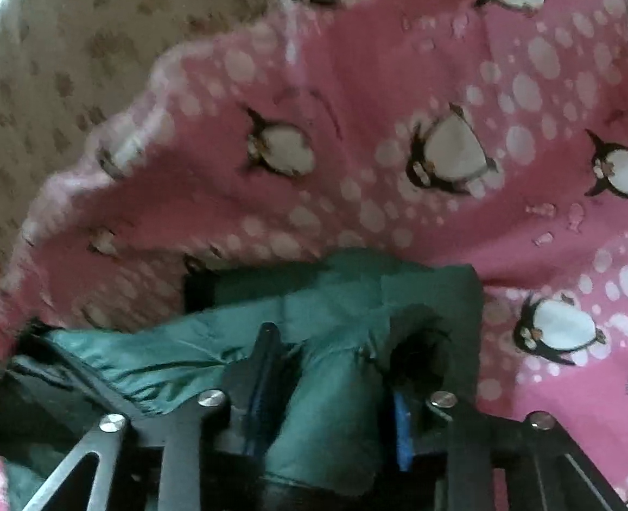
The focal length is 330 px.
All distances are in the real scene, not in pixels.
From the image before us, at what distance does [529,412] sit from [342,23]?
0.241 m

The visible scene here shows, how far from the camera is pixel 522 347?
0.159 meters

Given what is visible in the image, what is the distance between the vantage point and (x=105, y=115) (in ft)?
0.751

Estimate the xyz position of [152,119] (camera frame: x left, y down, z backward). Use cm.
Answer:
(10.5, -8.7, -18.7)

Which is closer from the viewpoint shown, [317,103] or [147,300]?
[317,103]

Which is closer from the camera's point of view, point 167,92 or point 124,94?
point 167,92

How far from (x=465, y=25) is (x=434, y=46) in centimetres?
2.5

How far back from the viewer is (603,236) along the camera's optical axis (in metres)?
0.147

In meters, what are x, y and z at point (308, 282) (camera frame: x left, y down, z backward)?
(0.003, 0.017, -0.213)

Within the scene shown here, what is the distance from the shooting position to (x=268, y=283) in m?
0.225

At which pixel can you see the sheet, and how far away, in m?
[508, 147], 0.163 m

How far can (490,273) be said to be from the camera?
0.610 ft

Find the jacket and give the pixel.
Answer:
[318,354]

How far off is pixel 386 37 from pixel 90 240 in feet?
0.960

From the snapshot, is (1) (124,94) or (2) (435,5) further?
(1) (124,94)

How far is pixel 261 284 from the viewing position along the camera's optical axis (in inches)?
8.89

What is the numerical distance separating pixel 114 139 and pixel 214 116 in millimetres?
85

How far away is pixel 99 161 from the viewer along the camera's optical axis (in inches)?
8.28

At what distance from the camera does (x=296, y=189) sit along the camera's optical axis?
21.0 cm
